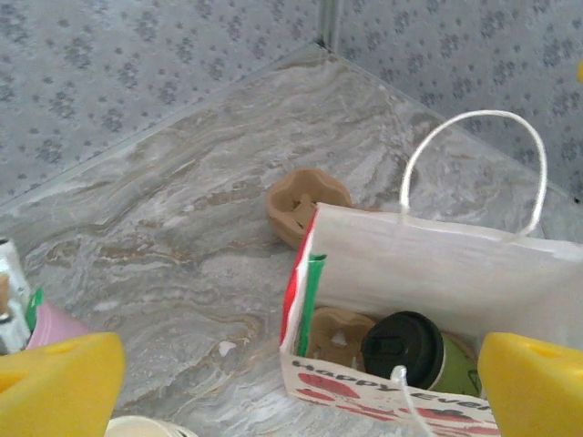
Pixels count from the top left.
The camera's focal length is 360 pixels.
Decreasing the gripper's distance from the white paper bag near (437, 264) requires a lateral move to the right.
For horizontal centring in the image, the takeout coffee near (414, 350) has to move to the left.
The brown cup carrier near (335, 335), compared to the white paper bag near (437, 264), appears on the left side in the image.
With the brown cup carrier near (335, 335) as reference, camera depth of the white paper bag near (437, 264): closer.
